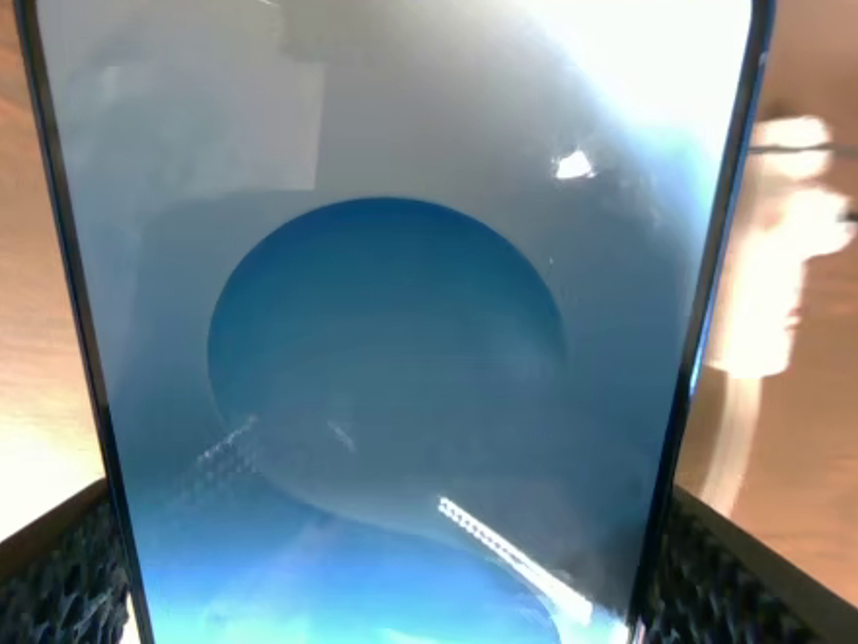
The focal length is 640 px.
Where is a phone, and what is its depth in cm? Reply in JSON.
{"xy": [392, 139], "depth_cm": 6.9}
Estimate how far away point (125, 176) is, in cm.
7.2
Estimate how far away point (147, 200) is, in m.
0.072
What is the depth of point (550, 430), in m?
0.082
